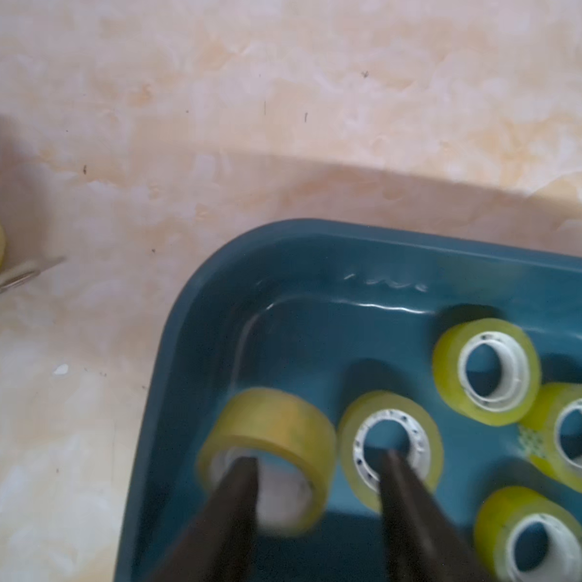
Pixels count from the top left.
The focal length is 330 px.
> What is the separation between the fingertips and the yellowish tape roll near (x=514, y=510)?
4.8 inches
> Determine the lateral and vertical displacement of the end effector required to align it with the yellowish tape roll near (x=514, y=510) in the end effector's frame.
right: 3.7 inches and down: 2.8 inches
